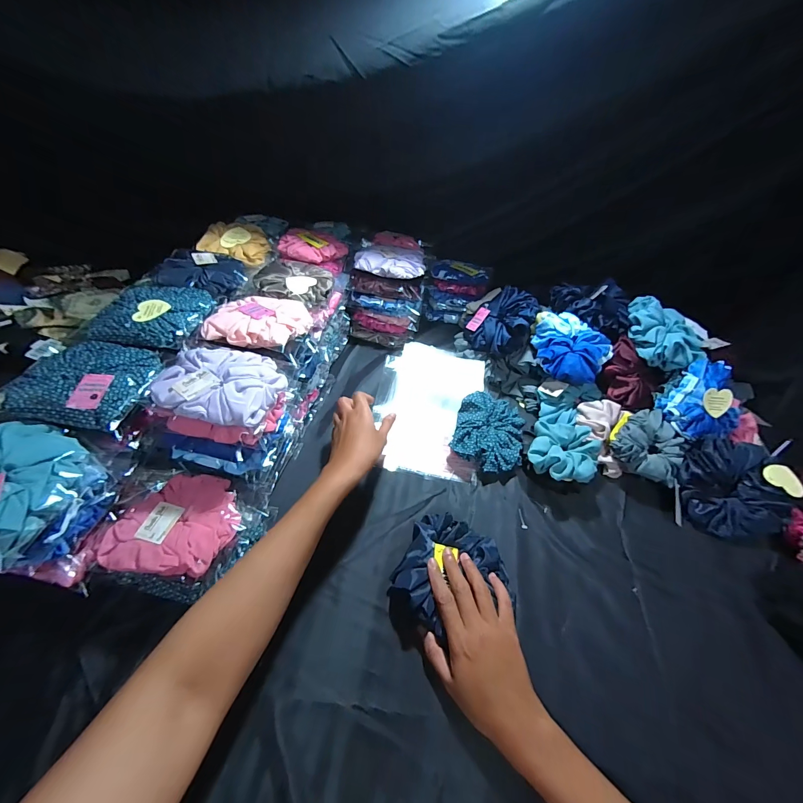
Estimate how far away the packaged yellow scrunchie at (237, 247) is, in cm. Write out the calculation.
Edges: (204, 233), (270, 253)
Real size ≈ 12.5 cm
Size in pixels = √((270 − 204)² + (253 − 233)²) = 69 px
Focal length ≈ 350 px
Distance = focal length × real size / size in pixels = 350 × 12.5 / 69 = 63.4 cm
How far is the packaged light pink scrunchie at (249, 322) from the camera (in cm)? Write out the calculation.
Edges: (204, 320), (313, 324)
Real size ≈ 14.7 cm
Size in pixels = √((313 − 204)² + (324 − 320)²) = 109 px
Distance = focal length × real size / size in pixels = 350 × 14.7 / 109 = 47.2 cm
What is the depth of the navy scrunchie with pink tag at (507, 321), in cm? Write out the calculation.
Edges: (472, 348), (533, 296)
Real size ≈ 14.2 cm
Size in pixels = √((533 − 472)² + (348 − 296)²) = 80 px
Distance = focal length × real size / size in pixels = 350 × 14.2 / 80 = 62.1 cm
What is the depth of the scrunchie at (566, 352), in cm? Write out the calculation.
Edges: (533, 326), (600, 371)
Real size ≈ 13.0 cm
Size in pixels = √((600 − 533)² + (371 − 326)²) = 81 px
Distance = focal length × real size / size in pixels = 350 × 13.0 / 81 = 56.2 cm
